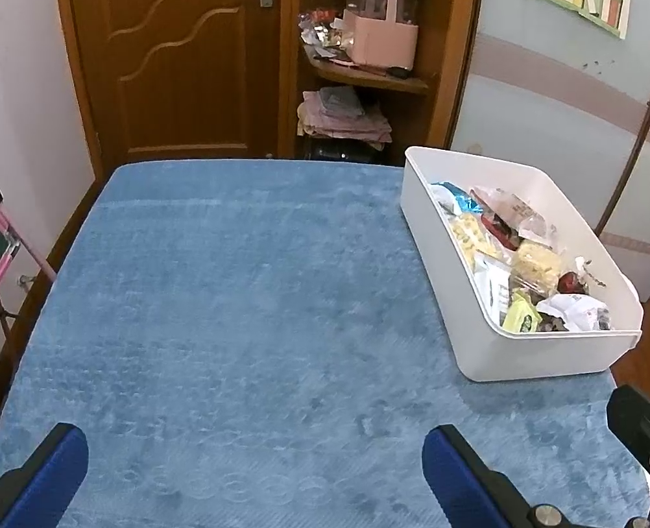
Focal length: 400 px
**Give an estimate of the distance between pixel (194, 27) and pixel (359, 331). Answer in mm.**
Taking depth into account, pixel (194, 27) and pixel (359, 331) are 1404 millimetres apart.

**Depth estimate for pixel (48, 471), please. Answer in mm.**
From where the picture was taken, pixel (48, 471) is about 67 millimetres away.

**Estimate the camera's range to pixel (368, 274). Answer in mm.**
Judging by eye, pixel (368, 274) is 449 millimetres from the camera.

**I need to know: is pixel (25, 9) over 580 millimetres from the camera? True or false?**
True.

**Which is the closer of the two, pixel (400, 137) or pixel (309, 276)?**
Of pixel (309, 276) and pixel (400, 137), the one nearer the lens is pixel (309, 276).

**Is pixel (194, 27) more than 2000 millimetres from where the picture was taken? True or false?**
False.

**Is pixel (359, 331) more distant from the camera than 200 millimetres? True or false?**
True.

